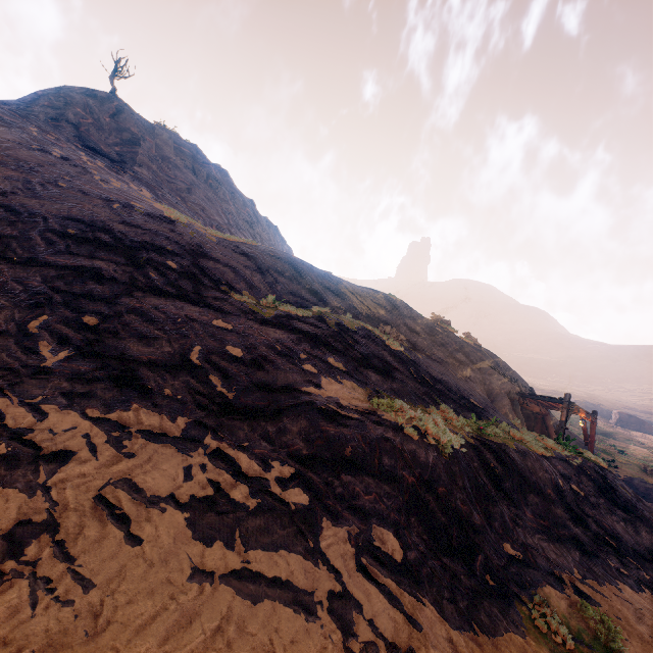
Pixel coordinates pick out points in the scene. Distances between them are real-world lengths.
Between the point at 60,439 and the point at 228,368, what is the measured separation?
9.63 ft

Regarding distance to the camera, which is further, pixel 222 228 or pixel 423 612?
pixel 222 228

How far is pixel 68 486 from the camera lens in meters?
3.46

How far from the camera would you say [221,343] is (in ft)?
24.1

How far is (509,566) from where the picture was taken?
5.10m

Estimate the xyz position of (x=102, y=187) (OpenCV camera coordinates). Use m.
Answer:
(-9.95, -6.19, 14.51)

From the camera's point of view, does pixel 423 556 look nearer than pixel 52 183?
Yes

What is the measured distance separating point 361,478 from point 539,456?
19.5 feet

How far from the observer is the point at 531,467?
297 inches

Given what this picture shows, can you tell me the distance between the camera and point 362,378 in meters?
8.48

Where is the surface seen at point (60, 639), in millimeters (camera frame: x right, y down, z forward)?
(-1887, 2221, 2318)

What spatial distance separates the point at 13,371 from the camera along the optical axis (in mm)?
5047

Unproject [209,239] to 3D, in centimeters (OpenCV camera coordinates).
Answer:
(-478, -357, 1335)

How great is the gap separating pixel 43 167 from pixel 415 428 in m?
17.6

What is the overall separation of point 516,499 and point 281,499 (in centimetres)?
520

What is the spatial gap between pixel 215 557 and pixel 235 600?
435 mm

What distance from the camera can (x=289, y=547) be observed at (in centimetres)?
366

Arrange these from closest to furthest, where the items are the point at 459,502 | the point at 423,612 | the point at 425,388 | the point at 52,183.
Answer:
1. the point at 423,612
2. the point at 459,502
3. the point at 425,388
4. the point at 52,183

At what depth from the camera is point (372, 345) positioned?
10523mm

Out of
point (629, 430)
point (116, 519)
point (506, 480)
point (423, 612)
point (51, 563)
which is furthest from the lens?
point (629, 430)

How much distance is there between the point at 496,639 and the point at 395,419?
3.10 meters

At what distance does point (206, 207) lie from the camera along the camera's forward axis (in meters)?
27.4

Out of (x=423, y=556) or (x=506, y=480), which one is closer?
(x=423, y=556)
